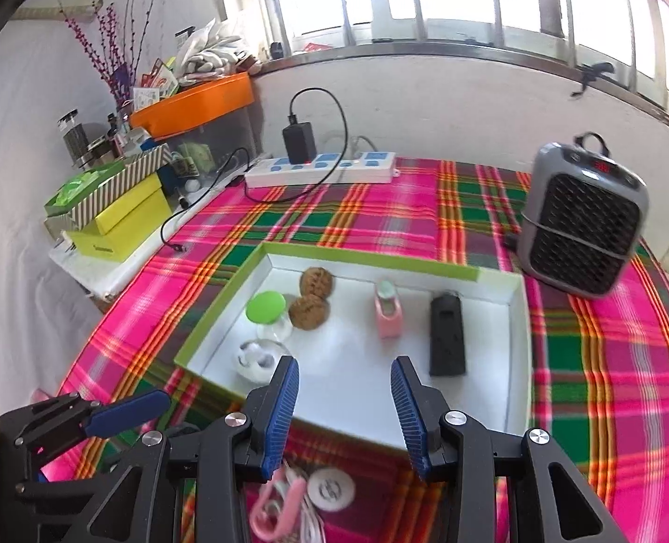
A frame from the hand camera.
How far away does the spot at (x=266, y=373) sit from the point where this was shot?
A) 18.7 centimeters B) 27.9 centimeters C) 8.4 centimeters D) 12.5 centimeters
A) 18.7 centimeters
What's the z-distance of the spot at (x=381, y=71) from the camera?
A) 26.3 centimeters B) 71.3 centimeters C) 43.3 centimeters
C) 43.3 centimeters
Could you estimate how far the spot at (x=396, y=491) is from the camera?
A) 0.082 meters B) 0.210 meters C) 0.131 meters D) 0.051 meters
C) 0.131 meters
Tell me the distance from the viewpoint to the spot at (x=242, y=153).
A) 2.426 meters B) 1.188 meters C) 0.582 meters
C) 0.582 meters
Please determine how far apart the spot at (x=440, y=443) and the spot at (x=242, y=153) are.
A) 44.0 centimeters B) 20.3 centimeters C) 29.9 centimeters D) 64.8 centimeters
D) 64.8 centimeters
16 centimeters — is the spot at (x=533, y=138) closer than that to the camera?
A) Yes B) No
B) No
